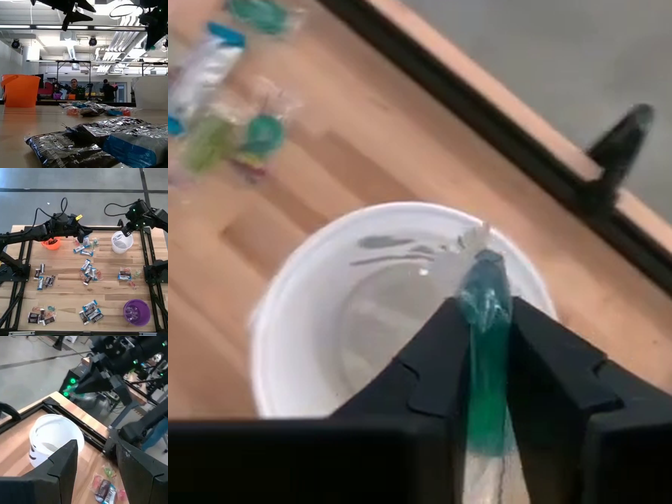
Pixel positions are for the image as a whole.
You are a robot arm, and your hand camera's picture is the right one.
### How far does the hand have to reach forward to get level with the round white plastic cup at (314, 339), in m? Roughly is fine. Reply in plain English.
Ignoring sideways offset, the round white plastic cup at (314, 339) is ahead of the fingertips along the tool axis by 0.18m.

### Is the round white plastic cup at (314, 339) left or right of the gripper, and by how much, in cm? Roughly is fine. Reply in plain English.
Centering the tool tip on the round white plastic cup at (314, 339) calls for a sideways translation of 10cm left.

